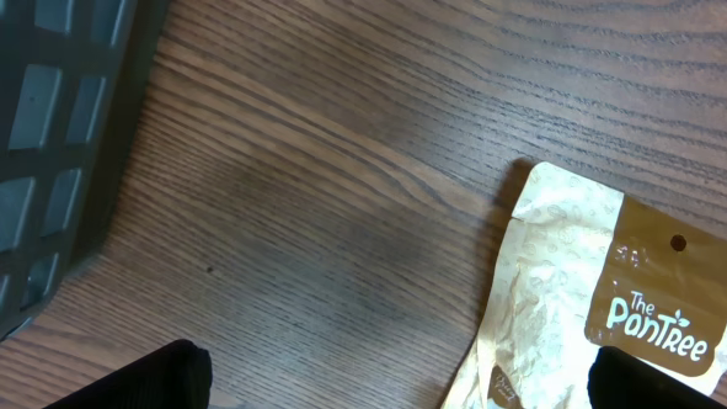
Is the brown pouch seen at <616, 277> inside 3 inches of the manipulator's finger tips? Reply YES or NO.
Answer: NO
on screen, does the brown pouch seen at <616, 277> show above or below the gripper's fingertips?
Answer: above
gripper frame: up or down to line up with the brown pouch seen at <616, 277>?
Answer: down
